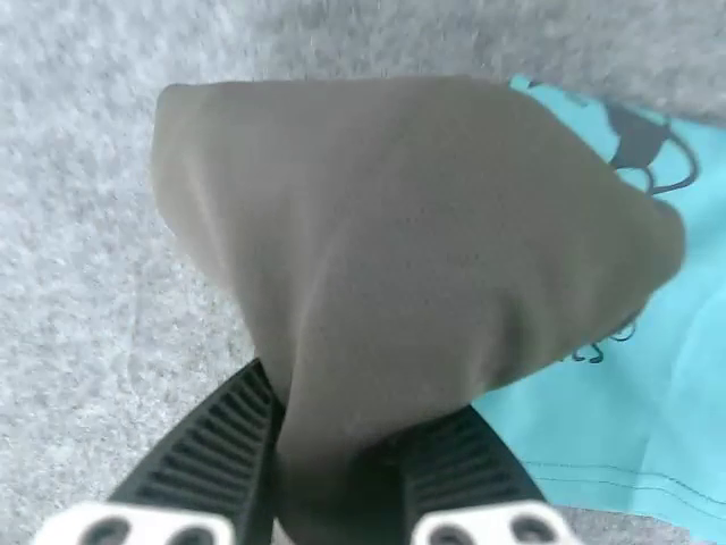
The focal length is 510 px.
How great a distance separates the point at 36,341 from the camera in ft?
0.821

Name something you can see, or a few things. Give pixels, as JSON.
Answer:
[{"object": "olive shirt", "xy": [397, 227]}]

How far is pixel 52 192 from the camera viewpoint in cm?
23.5

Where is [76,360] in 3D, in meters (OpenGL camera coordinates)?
(-0.145, -0.042, -0.250)

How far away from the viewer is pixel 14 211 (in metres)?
0.239

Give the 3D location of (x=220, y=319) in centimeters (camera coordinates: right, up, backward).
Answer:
(-7.2, -2.2, -24.0)

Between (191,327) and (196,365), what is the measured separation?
0.061 feet

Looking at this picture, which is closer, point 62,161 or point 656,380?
point 656,380

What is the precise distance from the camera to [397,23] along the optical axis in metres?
0.208

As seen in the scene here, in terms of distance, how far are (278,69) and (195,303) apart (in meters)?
0.111

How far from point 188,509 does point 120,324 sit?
19.1 cm

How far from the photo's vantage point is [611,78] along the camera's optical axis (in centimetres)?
20.7

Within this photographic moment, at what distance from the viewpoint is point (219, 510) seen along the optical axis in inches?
3.14

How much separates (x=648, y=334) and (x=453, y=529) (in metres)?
0.154

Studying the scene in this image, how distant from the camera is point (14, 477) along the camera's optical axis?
0.266m

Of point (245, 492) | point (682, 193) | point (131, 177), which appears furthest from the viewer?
point (131, 177)

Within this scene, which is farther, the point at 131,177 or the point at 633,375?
the point at 131,177

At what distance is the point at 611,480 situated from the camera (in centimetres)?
20.7
